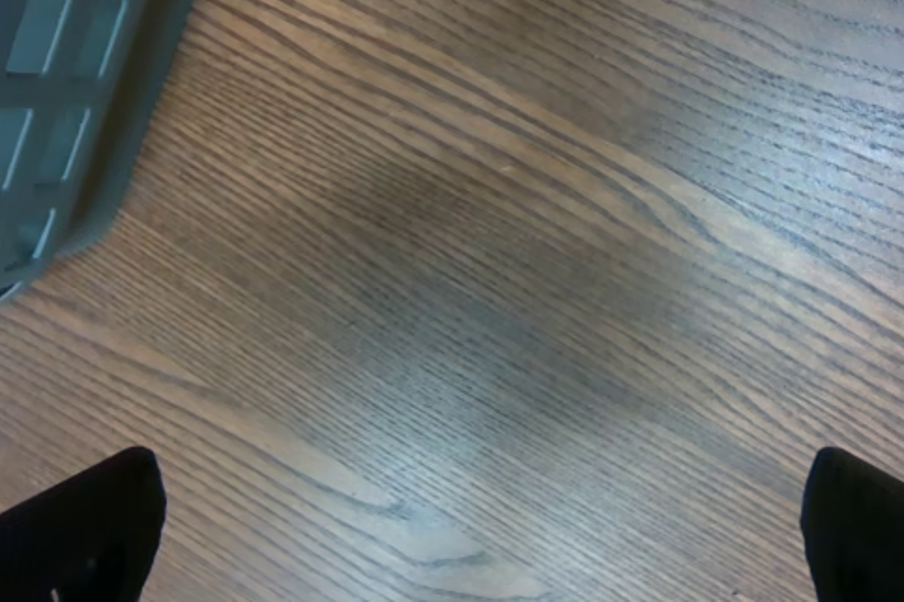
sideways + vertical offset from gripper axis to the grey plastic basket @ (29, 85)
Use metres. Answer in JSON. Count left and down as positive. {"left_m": 0.120, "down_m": -0.045}
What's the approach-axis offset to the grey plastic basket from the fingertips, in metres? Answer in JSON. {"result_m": 0.097}
